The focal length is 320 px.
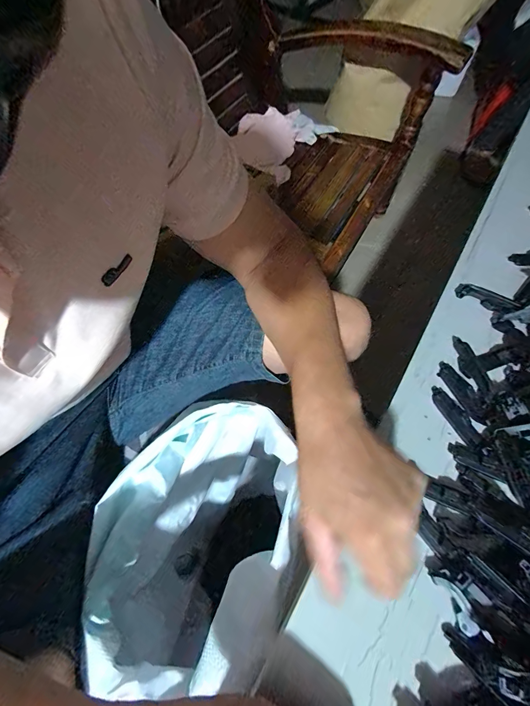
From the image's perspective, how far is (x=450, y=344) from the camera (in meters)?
0.375

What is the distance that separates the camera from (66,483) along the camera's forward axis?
39.1 cm

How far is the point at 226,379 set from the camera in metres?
0.449

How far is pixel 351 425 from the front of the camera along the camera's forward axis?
0.810ft

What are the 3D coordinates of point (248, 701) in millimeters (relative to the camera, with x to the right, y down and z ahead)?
(-11, 241, 221)

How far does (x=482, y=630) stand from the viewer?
0.249 metres

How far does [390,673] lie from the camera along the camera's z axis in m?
0.251

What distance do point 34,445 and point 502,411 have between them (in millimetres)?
522

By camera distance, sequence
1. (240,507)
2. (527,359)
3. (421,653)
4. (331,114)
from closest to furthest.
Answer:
(421,653) → (527,359) → (240,507) → (331,114)

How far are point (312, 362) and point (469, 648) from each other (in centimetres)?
25.0

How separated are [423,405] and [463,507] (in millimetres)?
100

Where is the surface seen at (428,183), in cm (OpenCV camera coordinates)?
(75.1, -78.1, 146.6)

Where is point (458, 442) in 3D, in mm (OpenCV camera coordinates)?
(197, 91, 325)

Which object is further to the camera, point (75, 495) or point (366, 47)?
point (366, 47)

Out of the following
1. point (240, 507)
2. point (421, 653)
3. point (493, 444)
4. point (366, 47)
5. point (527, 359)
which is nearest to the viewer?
point (421, 653)

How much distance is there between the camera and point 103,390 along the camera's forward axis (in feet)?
1.452

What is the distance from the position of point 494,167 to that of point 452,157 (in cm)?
17.7

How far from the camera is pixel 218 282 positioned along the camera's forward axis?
0.448 meters

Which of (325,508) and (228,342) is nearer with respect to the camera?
(325,508)

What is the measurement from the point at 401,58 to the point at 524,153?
40.6 centimetres

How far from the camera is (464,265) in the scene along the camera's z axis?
0.424 metres

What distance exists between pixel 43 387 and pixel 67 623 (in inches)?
10.09
